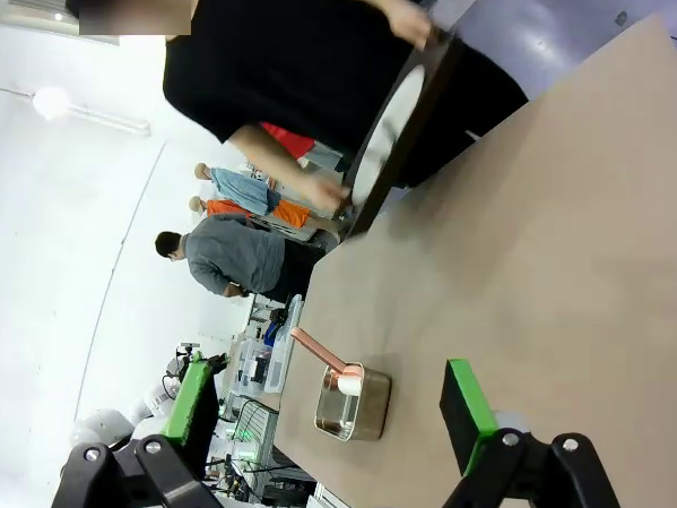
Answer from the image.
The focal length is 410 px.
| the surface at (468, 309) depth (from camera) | 51.0 cm |
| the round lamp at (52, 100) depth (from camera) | 321.4 cm |
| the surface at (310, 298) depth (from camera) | 125.2 cm |
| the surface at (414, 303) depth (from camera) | 64.8 cm |
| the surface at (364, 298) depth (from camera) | 85.0 cm |
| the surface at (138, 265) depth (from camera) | 344.6 cm |
